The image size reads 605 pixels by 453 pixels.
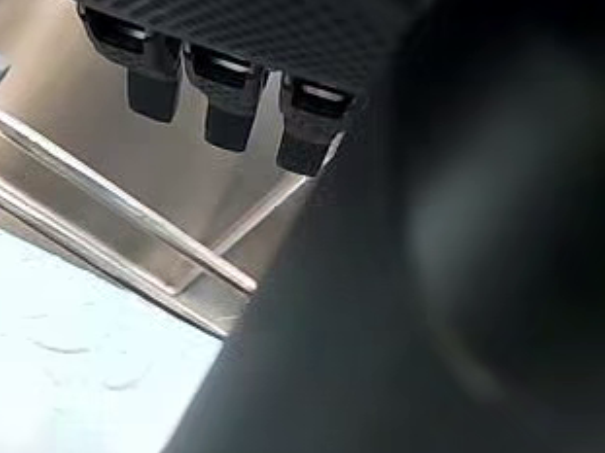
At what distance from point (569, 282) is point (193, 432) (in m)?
0.04

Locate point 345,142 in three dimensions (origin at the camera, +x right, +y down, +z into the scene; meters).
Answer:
(0.004, -0.009, 0.062)

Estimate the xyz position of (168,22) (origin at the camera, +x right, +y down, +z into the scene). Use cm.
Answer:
(-2.0, -3.1, 8.5)

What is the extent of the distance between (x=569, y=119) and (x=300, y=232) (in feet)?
0.09

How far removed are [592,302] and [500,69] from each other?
0.75 inches

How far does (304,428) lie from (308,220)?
0.02 metres

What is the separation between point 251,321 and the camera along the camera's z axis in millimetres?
61

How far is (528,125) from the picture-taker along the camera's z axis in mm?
48

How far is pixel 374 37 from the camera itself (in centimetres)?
7.3

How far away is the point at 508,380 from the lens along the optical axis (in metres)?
0.05

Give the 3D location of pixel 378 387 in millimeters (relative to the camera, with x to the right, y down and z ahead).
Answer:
(6, 14, 52)

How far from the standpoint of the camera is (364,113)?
2.48 inches

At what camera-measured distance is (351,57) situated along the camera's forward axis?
0.08 meters

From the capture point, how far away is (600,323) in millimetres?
48

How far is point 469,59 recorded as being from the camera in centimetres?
5.1

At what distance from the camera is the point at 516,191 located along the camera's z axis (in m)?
0.05
